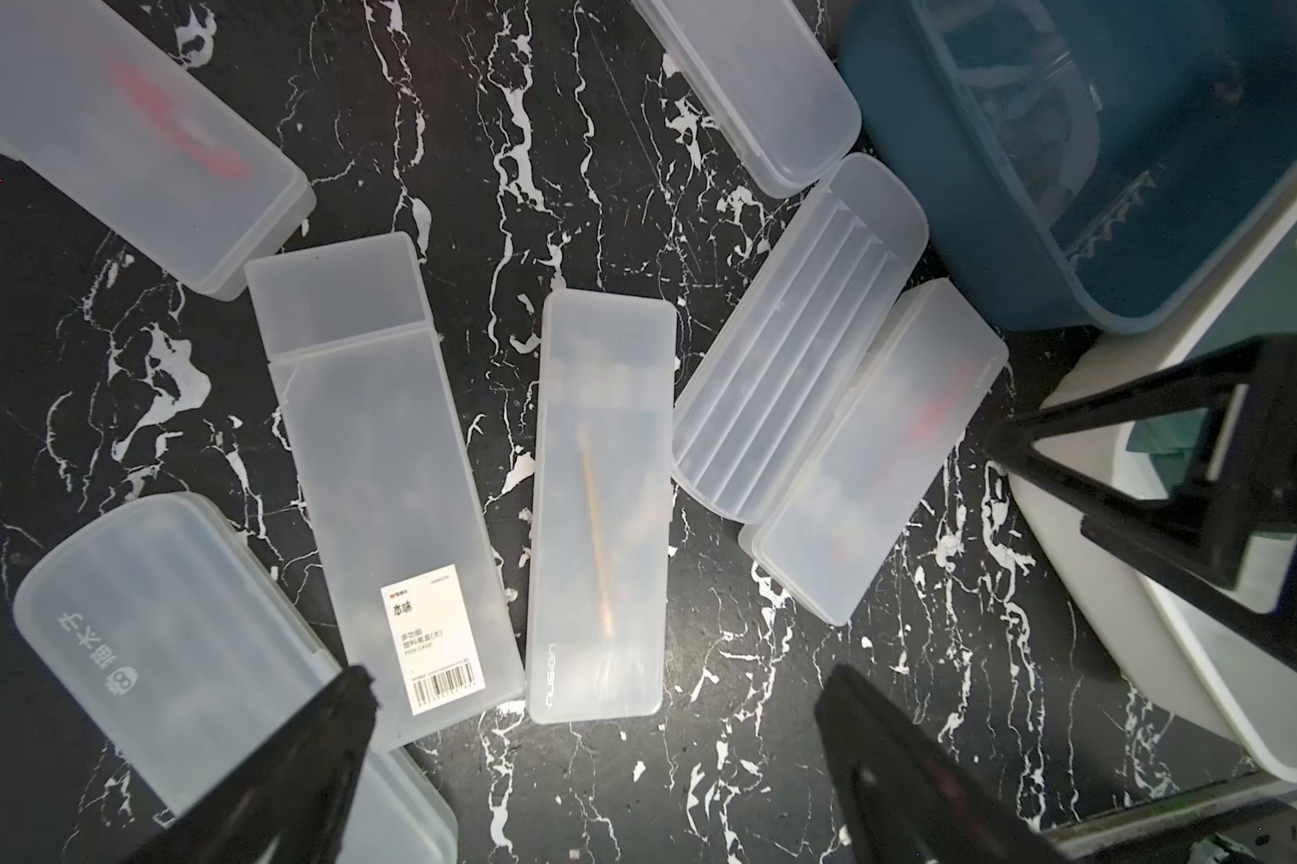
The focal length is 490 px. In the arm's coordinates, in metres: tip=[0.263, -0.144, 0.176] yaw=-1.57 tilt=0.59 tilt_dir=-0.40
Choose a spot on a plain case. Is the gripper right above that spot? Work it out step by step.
Plain case: at (604, 504)
Going straight down, the gripper lands at: (520, 540)
Offset right in the picture ≈ 0.040 m
Offset up in the picture ≈ 0.017 m
Picture right, in the arm's axes = (cos(yaw), sin(yaw)) = (cos(-1.57), sin(-1.57)) = (0.001, -1.000)
Picture up, in the arm's axes = (-sin(yaw), cos(yaw)) = (1.000, 0.001)
Move = offset right × picture right + offset up × picture up = 0.040 × (0.001, -1.000) + 0.017 × (1.000, 0.001) = (0.017, -0.040) m
Goal = tip + move = (0.263, -0.144) + (0.017, -0.040) = (0.280, -0.184) m
Distance to move = √(0.017² + (-0.040)²) = 0.043 m
Lined up (within 0.02 m)? 0.043 ≥ 0.02, so no
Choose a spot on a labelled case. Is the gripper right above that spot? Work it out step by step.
Labelled case: at (387, 481)
Going straight down, the gripper lands at: (520, 540)
Offset right in the picture ≈ -0.061 m
Offset up in the picture ≈ 0.030 m
Picture right, in the arm's axes = (cos(yaw), sin(yaw)) = (cos(-1.57), sin(-1.57)) = (0.001, -1.000)
Picture up, in the arm's axes = (-sin(yaw), cos(yaw)) = (1.000, 0.001)
Move = offset right × picture right + offset up × picture up = -0.061 × (0.001, -1.000) + 0.030 × (1.000, 0.001) = (0.030, 0.061) m
Goal = tip + move = (0.263, -0.144) + (0.030, 0.061) = (0.293, -0.083) m
Distance to move = √(0.030² + 0.061²) = 0.068 m
Lined up (within 0.02 m)? 0.068 ≥ 0.02, so no
